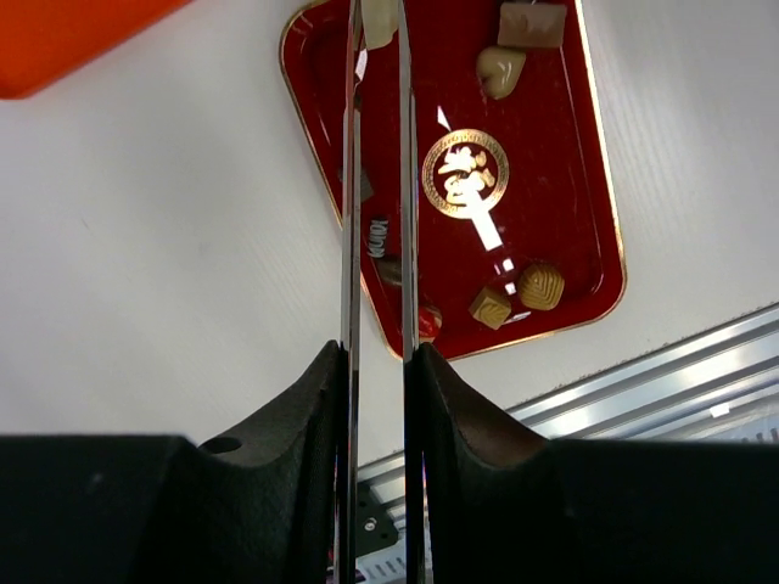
(1) The tan square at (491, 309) remains still. In the picture, must the dark red tray at (555, 212) travel down or up to get to it?
Solution: Down.
(2) To get the dark red tray at (555, 212) to the horizontal middle of the wrist-camera image, which way does it need to be moved sideways?
Solution: Left.
(3) Would a finger opening of 4 centimeters be wide enough for the tan square? Reply YES or NO.
Solution: YES.
